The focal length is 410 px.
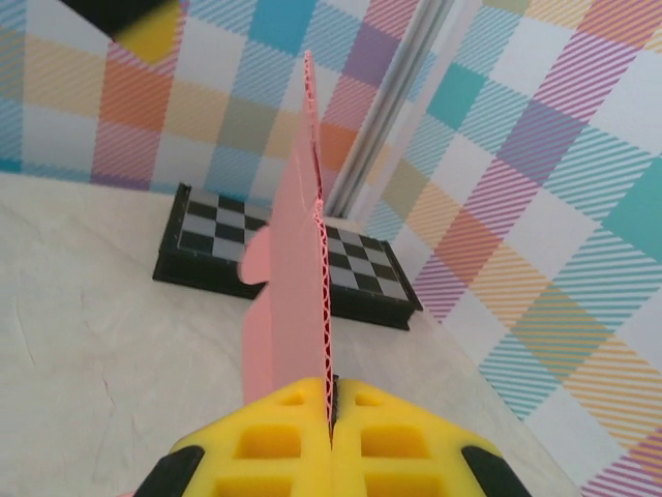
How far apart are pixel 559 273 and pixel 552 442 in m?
0.205

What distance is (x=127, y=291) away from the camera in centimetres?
44.0

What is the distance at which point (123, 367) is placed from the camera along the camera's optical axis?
36.4 cm

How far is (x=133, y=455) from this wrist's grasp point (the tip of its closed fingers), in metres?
0.289

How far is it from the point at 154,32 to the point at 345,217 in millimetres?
688

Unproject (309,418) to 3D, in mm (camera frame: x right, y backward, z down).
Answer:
(-3, -72, 30)

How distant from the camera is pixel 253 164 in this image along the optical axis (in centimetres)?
73.4

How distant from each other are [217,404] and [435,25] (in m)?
0.674

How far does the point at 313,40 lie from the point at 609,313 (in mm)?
558

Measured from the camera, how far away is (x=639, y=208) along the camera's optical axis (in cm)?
43.7

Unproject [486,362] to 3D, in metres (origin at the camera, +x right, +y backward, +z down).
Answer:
(0.226, -0.570, 0.159)

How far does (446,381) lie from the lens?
52.9cm

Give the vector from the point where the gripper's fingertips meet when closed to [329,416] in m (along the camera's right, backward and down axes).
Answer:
(-0.001, 0.021, -0.006)

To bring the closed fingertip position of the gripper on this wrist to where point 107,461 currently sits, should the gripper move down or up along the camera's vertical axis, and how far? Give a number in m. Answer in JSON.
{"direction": "down", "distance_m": 0.121}

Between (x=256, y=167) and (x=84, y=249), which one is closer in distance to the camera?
(x=84, y=249)

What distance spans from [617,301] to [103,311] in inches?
21.58

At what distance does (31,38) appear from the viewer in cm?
49.5

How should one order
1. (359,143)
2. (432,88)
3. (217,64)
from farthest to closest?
(359,143) → (432,88) → (217,64)

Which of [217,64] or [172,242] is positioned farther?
[217,64]

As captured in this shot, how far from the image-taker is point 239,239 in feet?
1.755

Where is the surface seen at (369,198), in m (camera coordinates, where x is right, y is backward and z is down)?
(0.087, -0.807, -0.102)

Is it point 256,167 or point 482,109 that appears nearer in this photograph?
point 482,109

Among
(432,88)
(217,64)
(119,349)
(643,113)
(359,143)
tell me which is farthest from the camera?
(359,143)

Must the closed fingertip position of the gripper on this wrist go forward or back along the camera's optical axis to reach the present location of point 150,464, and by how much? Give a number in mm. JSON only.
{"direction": "forward", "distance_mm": 215}

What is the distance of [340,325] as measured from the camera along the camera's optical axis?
54.0 cm

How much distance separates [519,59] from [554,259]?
28.5 centimetres

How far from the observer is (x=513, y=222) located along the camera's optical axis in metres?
0.555
